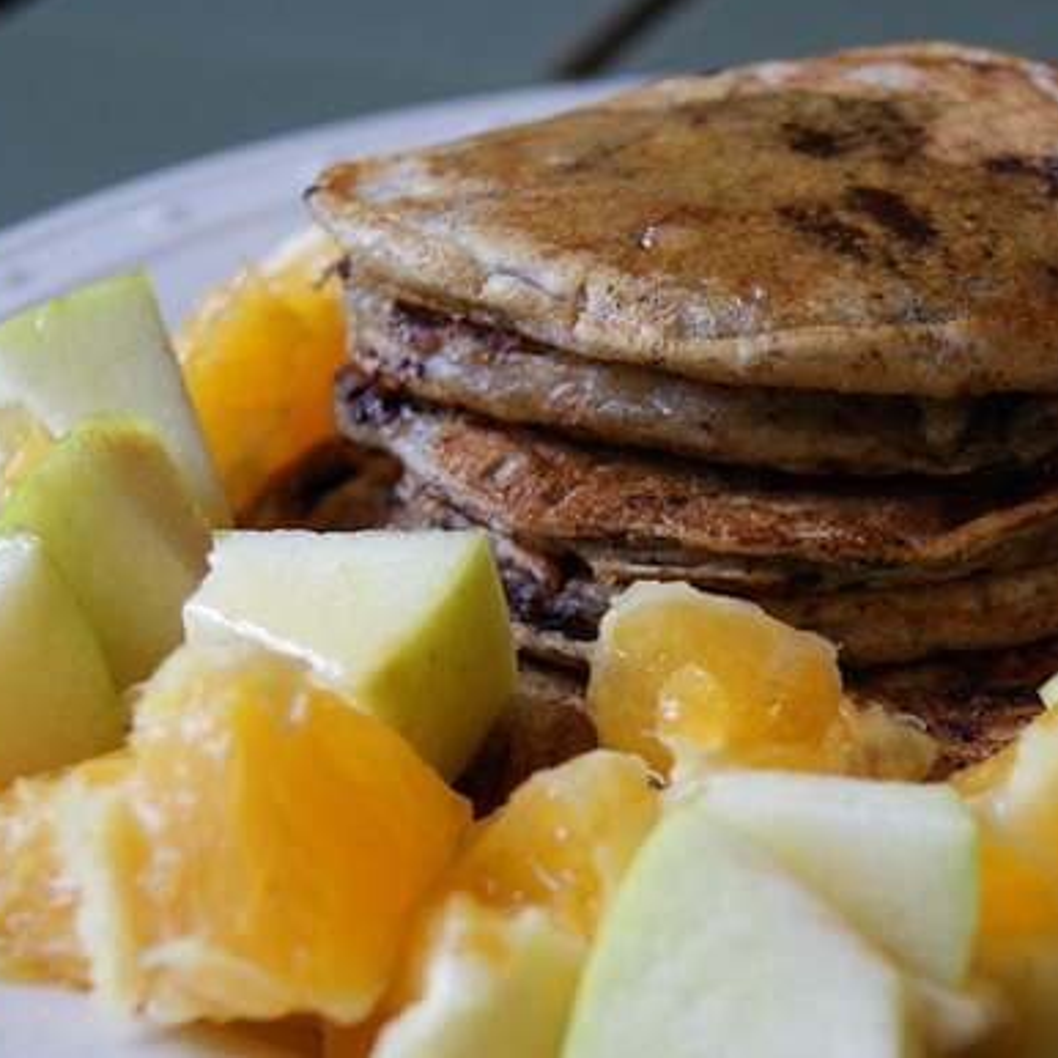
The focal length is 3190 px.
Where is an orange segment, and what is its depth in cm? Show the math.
Pixel: (256, 848)
Endpoints: (130, 1007), (363, 714)
Span in pixels = √((363 - 130)² + (1007 - 714)²) = 374 px
Actual span ≈ 3.1 cm
Depth = focal length · actual span / span in pixels = 3190 · 3.1 / 374 = 26.4 cm
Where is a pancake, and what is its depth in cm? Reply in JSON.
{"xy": [905, 689], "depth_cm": 31.5}
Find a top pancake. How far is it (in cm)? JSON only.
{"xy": [818, 226], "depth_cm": 31.4}
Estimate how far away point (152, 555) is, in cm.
31.3
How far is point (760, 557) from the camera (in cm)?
30.8
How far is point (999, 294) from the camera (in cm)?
30.3
